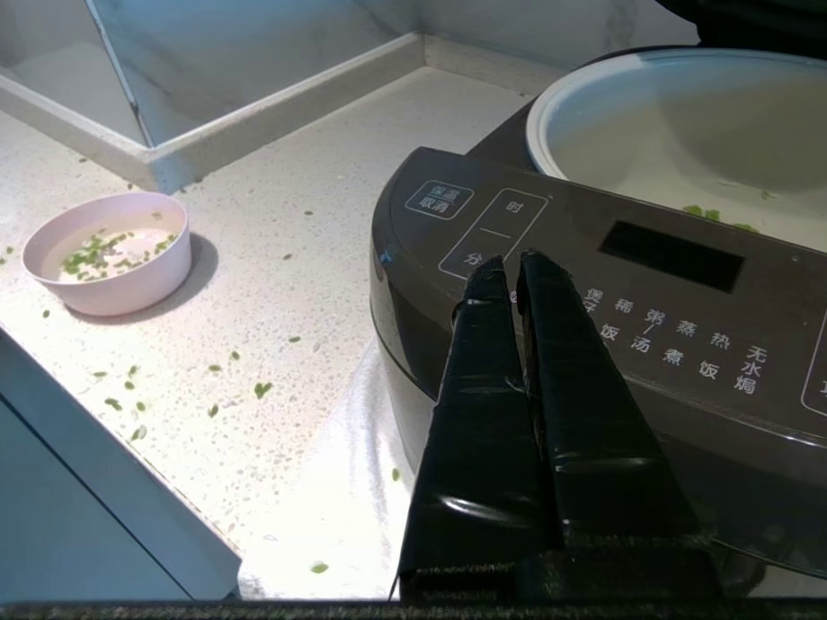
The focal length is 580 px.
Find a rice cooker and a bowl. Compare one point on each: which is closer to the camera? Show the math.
Rice cooker: at (783, 200), depth ~ 37.3 cm
Bowl: at (108, 252), depth ~ 44.7 cm
Comparison: 37.3 < 44.7
Answer: rice cooker
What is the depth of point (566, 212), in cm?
19.6
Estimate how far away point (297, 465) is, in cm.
32.0
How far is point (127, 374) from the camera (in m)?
0.370
